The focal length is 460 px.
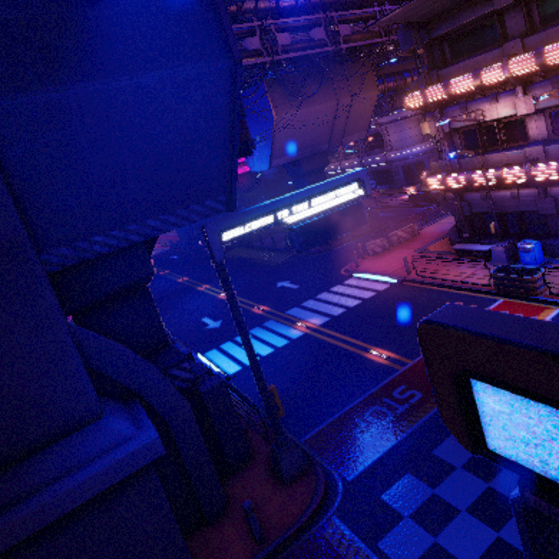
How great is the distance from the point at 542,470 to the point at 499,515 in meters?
9.19

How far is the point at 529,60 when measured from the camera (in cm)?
1655

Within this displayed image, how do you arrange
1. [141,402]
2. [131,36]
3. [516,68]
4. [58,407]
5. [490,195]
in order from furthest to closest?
1. [490,195]
2. [516,68]
3. [141,402]
4. [58,407]
5. [131,36]

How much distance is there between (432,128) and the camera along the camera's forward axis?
2327 cm

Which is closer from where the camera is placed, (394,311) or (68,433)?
(68,433)

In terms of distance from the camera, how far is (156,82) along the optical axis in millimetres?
9443

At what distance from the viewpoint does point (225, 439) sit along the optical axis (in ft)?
46.9

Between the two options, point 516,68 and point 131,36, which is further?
point 516,68

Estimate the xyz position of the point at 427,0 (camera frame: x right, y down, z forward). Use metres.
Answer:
(6.12, -11.57, 17.04)

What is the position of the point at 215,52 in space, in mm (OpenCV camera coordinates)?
(-1379, -5010, 9741)

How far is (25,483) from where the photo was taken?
935cm

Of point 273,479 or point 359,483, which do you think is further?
point 273,479

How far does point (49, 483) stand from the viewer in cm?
938

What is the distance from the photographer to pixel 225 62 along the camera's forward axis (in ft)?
32.4

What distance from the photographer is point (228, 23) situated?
382 inches

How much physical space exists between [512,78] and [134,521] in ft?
64.9

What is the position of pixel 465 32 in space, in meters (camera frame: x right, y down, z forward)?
(9.05, -12.10, 20.07)

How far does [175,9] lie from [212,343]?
1877cm

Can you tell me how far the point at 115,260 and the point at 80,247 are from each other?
1.07 metres

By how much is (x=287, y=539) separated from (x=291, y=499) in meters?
1.12

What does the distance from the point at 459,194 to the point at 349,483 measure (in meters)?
16.8

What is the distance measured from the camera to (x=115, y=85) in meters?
9.07

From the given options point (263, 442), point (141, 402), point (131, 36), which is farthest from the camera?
point (263, 442)
